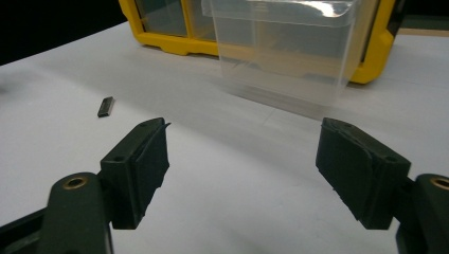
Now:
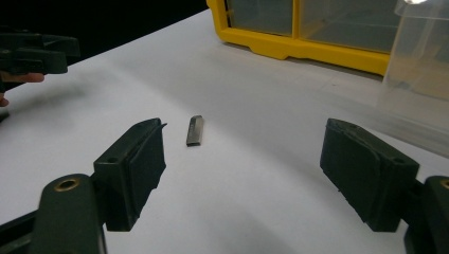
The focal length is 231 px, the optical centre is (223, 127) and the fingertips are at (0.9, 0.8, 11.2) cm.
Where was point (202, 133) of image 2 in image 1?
[112, 108]
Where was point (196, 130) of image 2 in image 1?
[107, 106]
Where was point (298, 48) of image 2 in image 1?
[193, 45]
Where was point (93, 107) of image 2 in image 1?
[17, 100]
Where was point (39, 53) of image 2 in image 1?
out of view
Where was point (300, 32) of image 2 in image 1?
[193, 33]
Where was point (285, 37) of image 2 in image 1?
[185, 38]
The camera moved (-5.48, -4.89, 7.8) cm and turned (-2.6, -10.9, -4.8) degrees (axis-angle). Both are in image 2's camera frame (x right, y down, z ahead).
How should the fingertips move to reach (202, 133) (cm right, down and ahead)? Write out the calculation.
In image 1: (112, 108)
Lens distortion: small
With the camera's turn undone = (112, 108) rotated by (2.6, 10.9, 4.8) degrees = (164, 92)
Disparity in y = 92 - 133 = -41 px
Pixels from centre = 92 - 127 = -35 px
Depth = (focal length × move down - pixels from centre × move ahead) / disparity = (231 × (-4.89) - (-35) × 7.8) / (-41) = (-1129.59 - (-273)) / (-41) = -856.59 / (-41) = 20.9 cm
Right of the camera = (x - centre x) × depth / focal length = (202 - 223) × 20.9 / 231 = -1.9 cm
Down from the camera = (y - centre y) × depth / focal length = (133 - 127) × 20.9 / 231 = 0.5 cm
From the fingertips = (right, down, depth) - fingertips = (-1.9, 0.5, 20.9) - (0.9, 0.8, 11.2) = (-2.8, -0.3, 9.7) cm
Between the fingers? no
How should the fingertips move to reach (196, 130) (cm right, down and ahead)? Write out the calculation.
In image 1: (107, 106)
Lens distortion: small
With the camera's turn undone = (107, 106) rotated by (2.6, 10.9, 4.8) degrees = (160, 90)
Disparity in y = 90 - 130 = -40 px
Pixels from centre = 90 - 127 = -37 px
Depth = (focal length × move down - pixels from centre × move ahead) / disparity = (231 × (-4.89) - (-37) × 7.8) / (-40) = (-1129.59 - (-288.6)) / (-40) = -840.99 / (-40) = 21.0 cm
Right of the camera = (x - centre x) × depth / focal length = (196 - 223) × 21.0 / 231 = -2.5 cm
Down from the camera = (y - centre y) × depth / focal length = (130 - 127) × 21.0 / 231 = 0.3 cm
From the fingertips = (right, down, depth) - fingertips = (-2.5, 0.3, 21.0) - (0.9, 0.8, 11.2) = (-3.4, -0.5, 9.8) cm
Between the fingers? no
